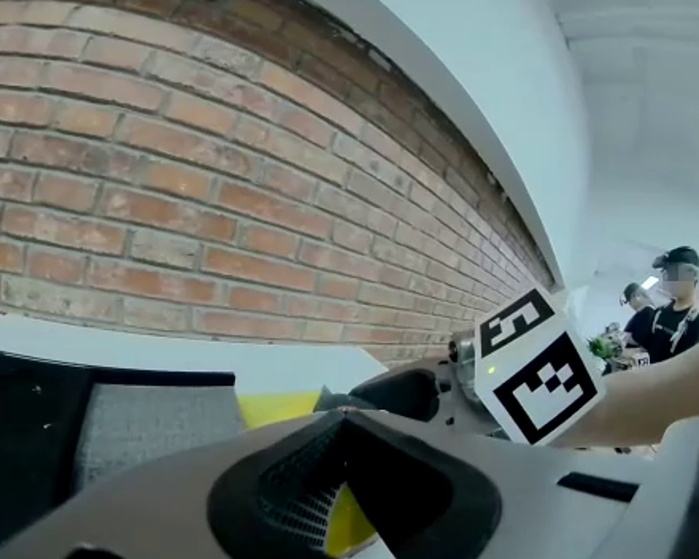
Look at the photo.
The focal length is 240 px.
farther object (the brick wall at pixel x=150, y=127 | point x=536, y=235): point x=536, y=235
farther of point x=172, y=404 and point x=518, y=323: point x=172, y=404
point x=434, y=294 distance from lens: 31 inches
point x=428, y=321 vs point x=172, y=119 farther: point x=428, y=321
Euclidean distance point x=172, y=404 to the brick wall at pixel x=150, y=127: 15 inches
